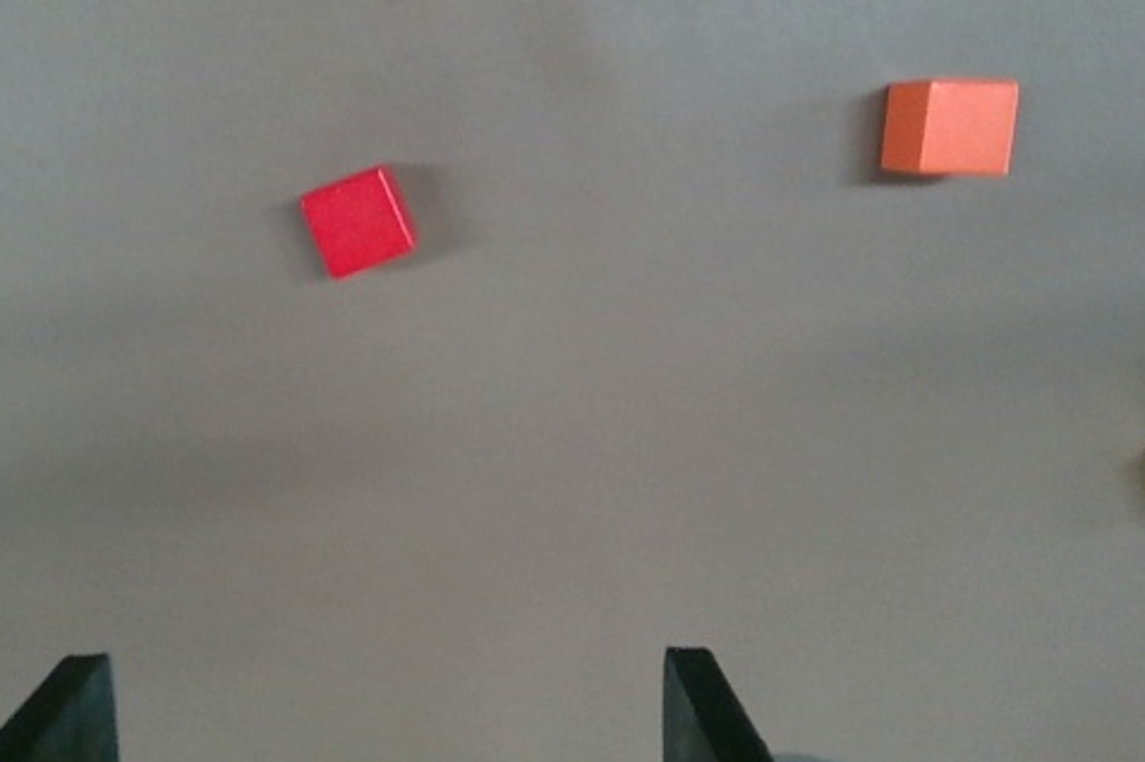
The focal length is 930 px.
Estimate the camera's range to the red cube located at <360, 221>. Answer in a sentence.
The depth at the red cube located at <360, 221> is 49.5 cm.

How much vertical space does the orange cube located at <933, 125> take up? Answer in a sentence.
The orange cube located at <933, 125> stands 4.5 cm high.

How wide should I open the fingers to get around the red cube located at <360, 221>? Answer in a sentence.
In reality, the red cube located at <360, 221> is 5.2 cm wide.

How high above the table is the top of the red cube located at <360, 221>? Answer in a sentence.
The top of the red cube located at <360, 221> is 4.6 cm above the table.

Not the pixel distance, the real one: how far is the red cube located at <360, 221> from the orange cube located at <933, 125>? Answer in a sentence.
The orange cube located at <933, 125> lies at a distance from the red cube located at <360, 221> of about 30.9 cm.

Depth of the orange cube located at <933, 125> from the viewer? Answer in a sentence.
The camera's distance to the orange cube located at <933, 125> comes out to 49.1 cm.

